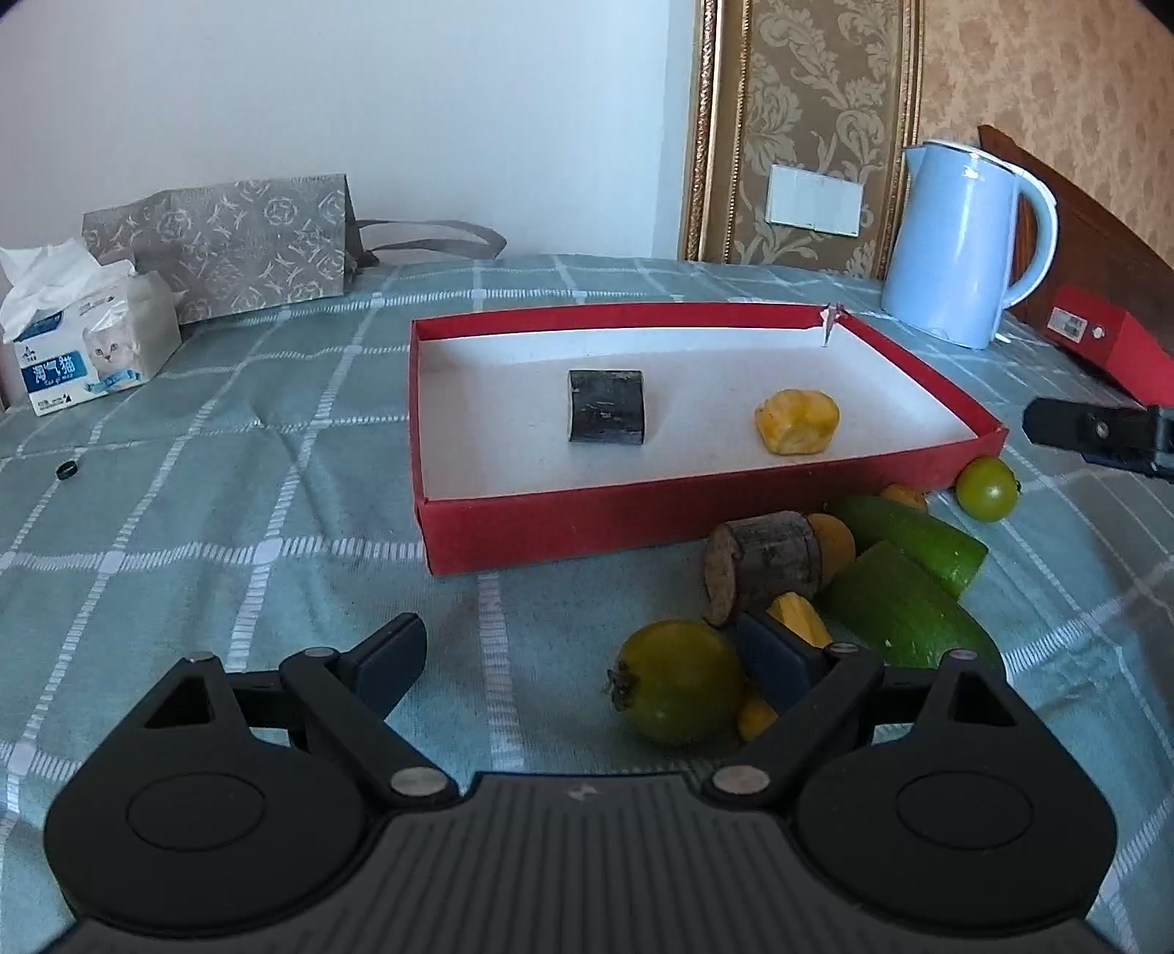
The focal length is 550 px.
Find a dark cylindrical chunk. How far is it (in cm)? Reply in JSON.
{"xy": [605, 398], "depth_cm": 24.4}
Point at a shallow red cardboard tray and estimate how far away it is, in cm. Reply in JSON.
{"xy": [470, 531], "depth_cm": 18.1}
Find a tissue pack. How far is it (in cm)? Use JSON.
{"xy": [124, 352], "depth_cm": 29.4}
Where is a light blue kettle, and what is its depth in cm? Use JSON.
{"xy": [947, 279], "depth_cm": 48.3}
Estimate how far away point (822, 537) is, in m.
0.181
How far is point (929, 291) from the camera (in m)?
0.501
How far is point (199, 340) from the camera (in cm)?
39.0
